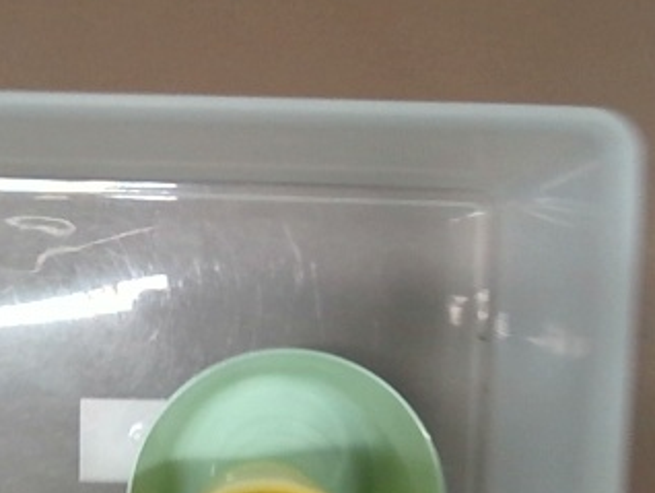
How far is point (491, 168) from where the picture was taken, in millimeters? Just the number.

309

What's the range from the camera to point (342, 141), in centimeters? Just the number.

28

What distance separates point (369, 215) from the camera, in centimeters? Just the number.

34

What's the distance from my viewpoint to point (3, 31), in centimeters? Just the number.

33

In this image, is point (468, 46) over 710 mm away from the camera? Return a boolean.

false

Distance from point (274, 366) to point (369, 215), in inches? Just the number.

3

